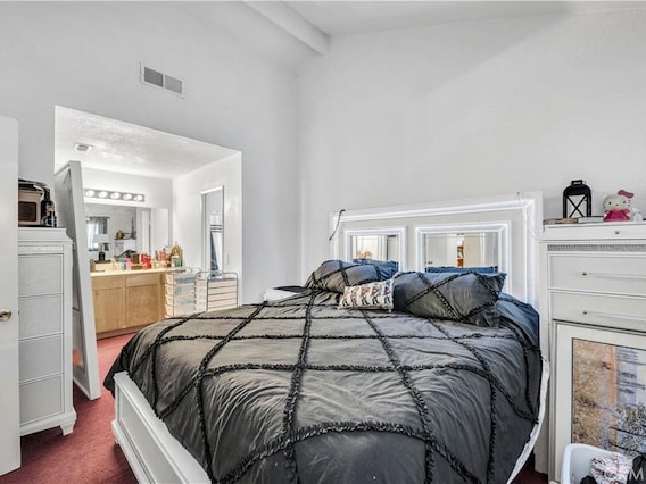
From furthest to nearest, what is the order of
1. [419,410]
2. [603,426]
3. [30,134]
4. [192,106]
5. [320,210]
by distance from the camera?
[320,210]
[192,106]
[30,134]
[603,426]
[419,410]

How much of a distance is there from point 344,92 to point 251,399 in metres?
3.29

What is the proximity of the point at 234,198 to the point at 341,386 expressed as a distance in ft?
9.88

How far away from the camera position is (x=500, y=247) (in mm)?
2429

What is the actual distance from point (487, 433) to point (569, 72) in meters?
2.36

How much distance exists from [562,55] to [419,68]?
108cm

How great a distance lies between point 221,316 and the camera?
80.1 inches

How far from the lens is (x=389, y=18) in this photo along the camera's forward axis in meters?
2.92

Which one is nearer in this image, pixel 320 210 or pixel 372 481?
pixel 372 481

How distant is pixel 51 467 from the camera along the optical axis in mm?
1821

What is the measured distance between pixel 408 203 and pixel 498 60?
1.27 m

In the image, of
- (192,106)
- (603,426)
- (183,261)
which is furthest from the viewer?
(183,261)

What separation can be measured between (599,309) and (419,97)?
2.16 m

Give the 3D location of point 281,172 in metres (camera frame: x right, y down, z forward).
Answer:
(-0.50, -0.84, 3.96)

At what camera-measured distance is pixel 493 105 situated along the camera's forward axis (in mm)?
2544

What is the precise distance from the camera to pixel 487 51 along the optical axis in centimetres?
258

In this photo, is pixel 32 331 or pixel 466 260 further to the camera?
pixel 466 260

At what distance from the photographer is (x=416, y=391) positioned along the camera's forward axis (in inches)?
41.5

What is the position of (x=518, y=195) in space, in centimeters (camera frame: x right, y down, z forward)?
(138, -33, 233)

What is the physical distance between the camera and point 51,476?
175 cm

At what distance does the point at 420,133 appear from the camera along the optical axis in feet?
9.64

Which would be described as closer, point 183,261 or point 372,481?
point 372,481

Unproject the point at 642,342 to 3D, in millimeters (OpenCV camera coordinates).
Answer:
(1475, 465, 1527)
